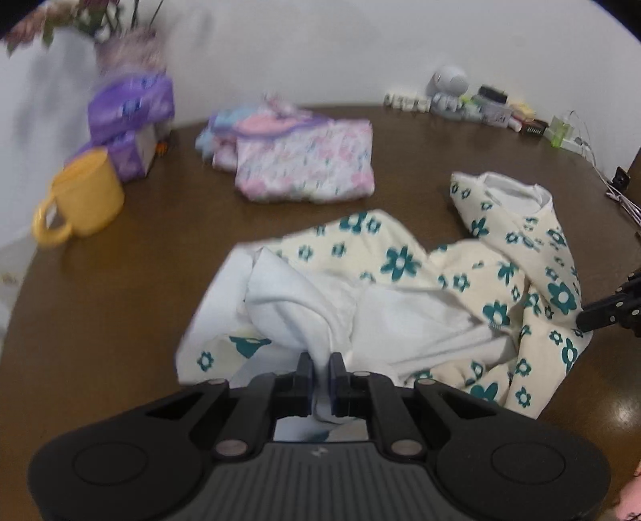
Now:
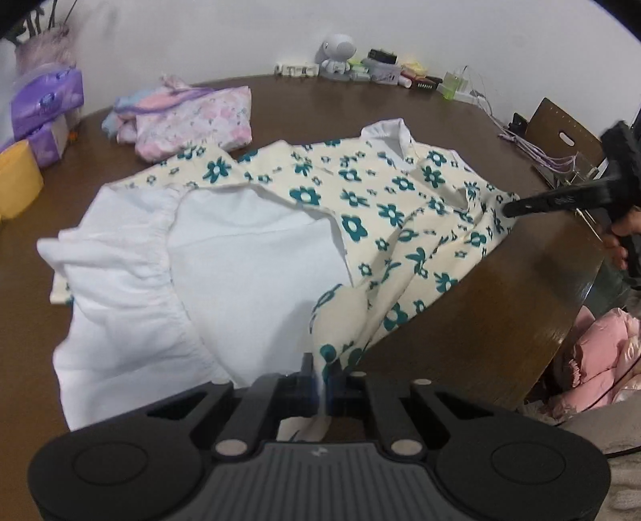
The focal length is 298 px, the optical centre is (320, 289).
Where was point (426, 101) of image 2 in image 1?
[533, 148]
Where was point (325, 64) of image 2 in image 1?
[437, 99]
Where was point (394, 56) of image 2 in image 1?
[504, 95]
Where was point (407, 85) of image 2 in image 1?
[517, 129]
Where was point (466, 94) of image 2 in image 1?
[572, 142]
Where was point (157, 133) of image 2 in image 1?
[263, 167]
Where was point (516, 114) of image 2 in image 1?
[619, 168]
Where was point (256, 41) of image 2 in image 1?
[365, 66]
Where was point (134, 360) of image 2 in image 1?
hidden
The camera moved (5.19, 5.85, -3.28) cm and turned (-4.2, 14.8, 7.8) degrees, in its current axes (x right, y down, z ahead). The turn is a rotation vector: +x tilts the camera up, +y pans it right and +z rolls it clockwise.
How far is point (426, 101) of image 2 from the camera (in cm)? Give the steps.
In image 1: (533, 148)
Lens distortion: too large to triangulate
Depth: about 65.7 cm
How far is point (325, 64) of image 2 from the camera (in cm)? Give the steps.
In image 1: (437, 99)
Lens distortion: too large to triangulate
Depth: about 61.9 cm
